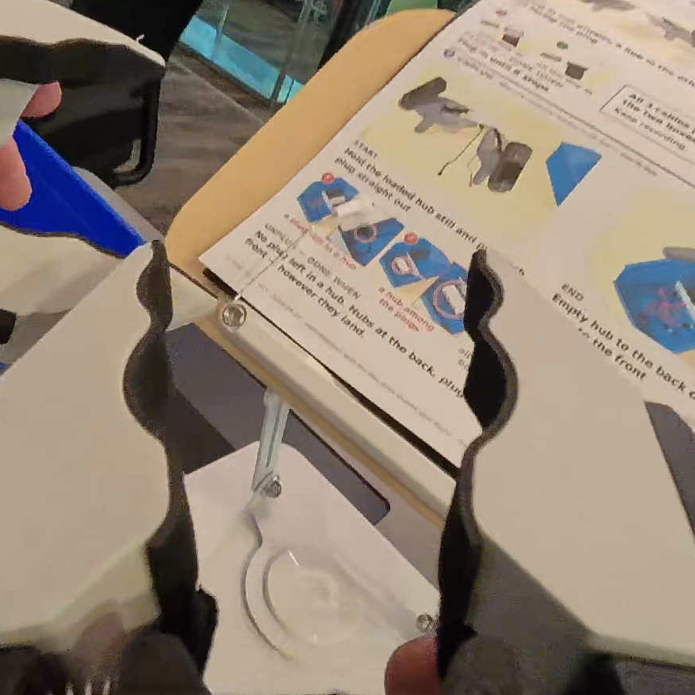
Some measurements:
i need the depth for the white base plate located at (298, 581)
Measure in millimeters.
400
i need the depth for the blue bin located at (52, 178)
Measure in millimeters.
499
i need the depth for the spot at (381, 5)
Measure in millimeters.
4591
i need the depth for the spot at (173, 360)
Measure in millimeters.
524
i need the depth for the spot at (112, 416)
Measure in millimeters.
85
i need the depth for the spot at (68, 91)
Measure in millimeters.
1186
